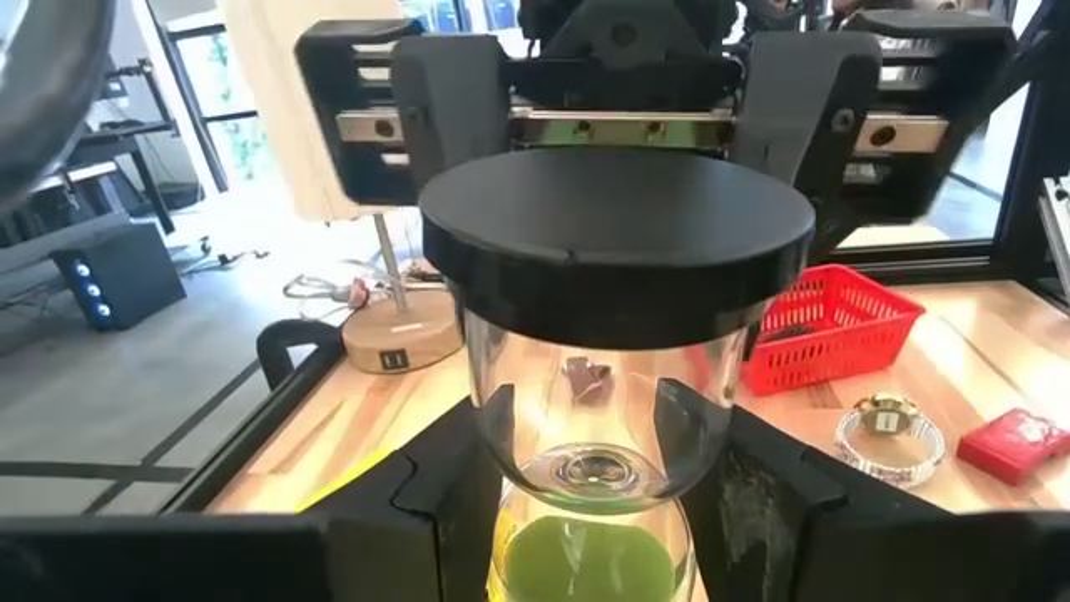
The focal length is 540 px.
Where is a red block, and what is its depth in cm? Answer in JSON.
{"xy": [1020, 440], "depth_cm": 34.8}
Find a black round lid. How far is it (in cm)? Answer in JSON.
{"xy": [607, 248], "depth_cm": 5.7}
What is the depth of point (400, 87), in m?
0.14
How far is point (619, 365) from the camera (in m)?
0.06
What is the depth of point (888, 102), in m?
0.14
